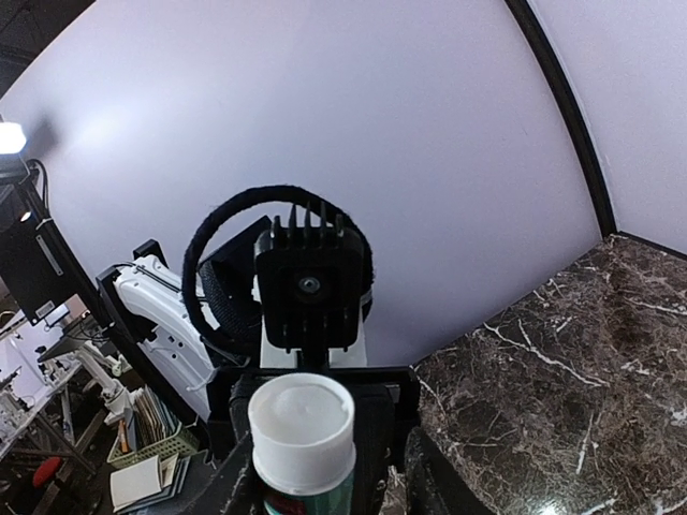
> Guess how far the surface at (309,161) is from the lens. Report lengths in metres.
0.603 metres
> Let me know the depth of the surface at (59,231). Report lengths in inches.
23.6 inches
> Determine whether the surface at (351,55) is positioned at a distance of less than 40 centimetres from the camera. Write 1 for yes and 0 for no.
0
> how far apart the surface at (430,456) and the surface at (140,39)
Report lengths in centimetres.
72.3 centimetres
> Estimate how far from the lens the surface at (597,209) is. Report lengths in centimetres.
65.1 centimetres
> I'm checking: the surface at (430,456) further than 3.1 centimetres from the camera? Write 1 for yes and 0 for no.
1
